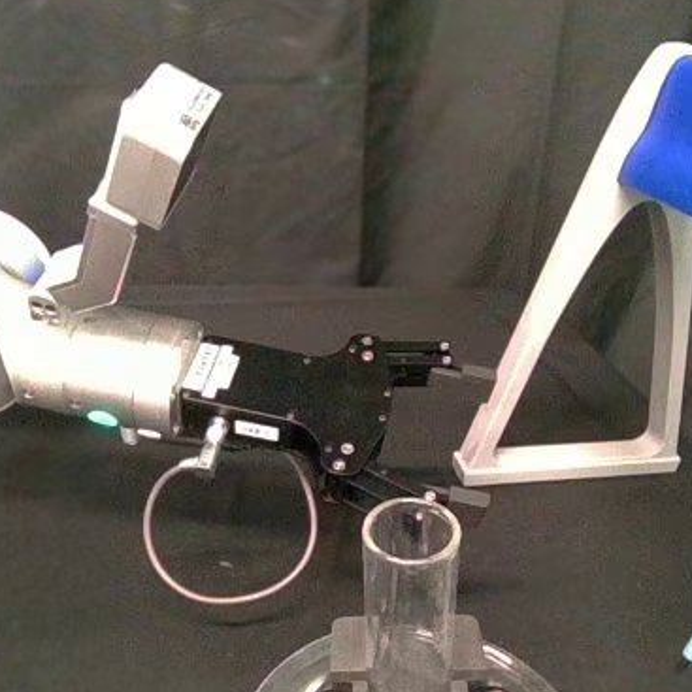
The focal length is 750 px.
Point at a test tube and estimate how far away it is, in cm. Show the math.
Location: (411, 536)
Edge pixels: (368, 643), (451, 643)
Apparent size = 451 − 368 = 83 px
Real size ≈ 1.5 cm
Depth = focal length × real size / apparent size = 750 × 1.5 / 83 = 13.6 cm
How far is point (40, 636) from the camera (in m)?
0.362
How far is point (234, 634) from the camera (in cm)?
37.2
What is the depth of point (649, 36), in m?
0.703
